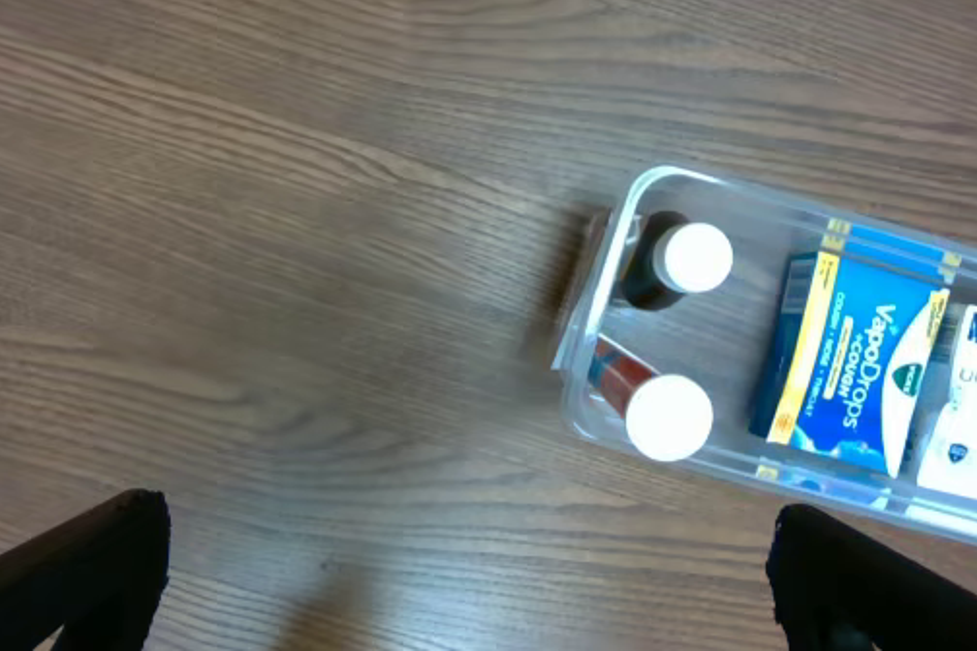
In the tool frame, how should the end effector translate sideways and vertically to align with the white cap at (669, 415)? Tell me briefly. Move 7.9 centimeters right and 7.5 centimeters down.
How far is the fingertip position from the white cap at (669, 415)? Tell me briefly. The gap is 17.0 centimeters.
